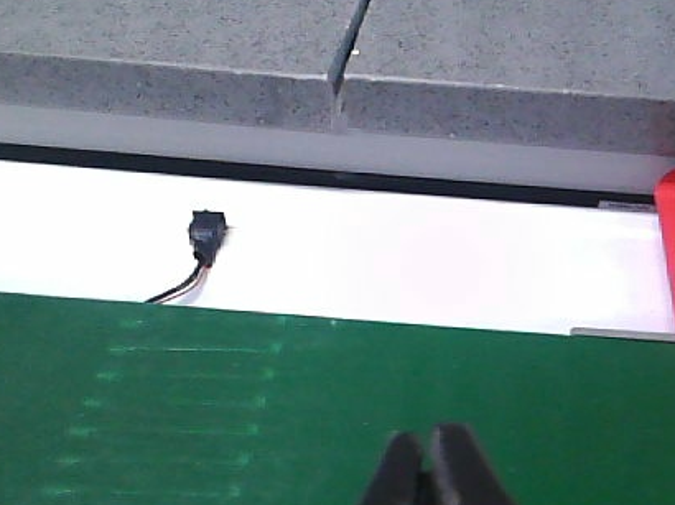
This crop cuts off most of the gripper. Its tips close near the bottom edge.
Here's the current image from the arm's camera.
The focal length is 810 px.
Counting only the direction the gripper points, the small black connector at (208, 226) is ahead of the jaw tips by 15.5 inches.
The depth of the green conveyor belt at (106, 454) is 13.4 inches.
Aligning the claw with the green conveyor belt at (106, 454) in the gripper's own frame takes 5.4 inches left and 4.7 inches down.
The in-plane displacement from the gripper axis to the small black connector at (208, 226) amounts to 5.6 inches left and 3.2 inches down.
